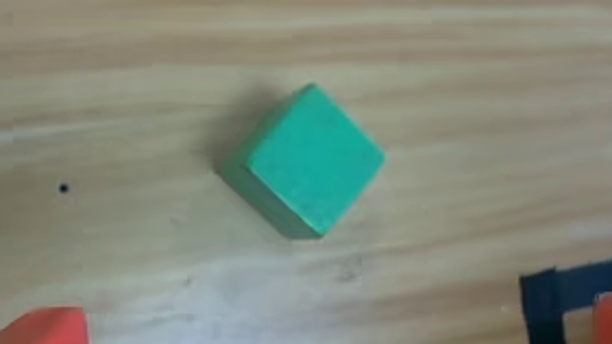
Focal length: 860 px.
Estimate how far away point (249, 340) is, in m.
0.34
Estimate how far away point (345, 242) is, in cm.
35.5
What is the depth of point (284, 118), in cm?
30.4
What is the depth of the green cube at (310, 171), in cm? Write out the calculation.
True span ≈ 4.4 cm
Edge pixels: (261, 123), (348, 209)
Span in pixels = √((348 - 261)² + (209 - 123)²) = 122 px
Distance from the camera = focal length · true span / span in pixels = 860 · 4.4 / 122 = 31.0 cm
